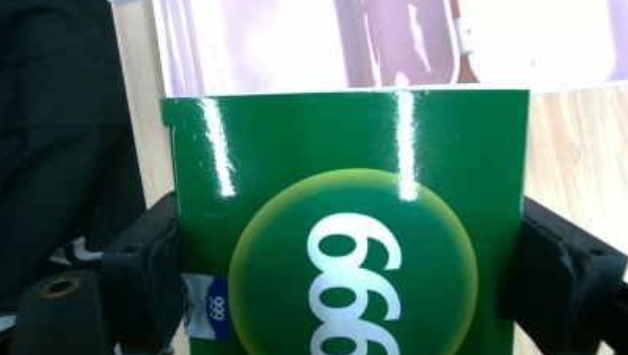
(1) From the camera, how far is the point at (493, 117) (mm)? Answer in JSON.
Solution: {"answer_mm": 69}
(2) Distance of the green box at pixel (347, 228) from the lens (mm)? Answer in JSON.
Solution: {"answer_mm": 72}
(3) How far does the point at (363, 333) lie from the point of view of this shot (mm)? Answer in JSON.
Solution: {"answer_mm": 75}
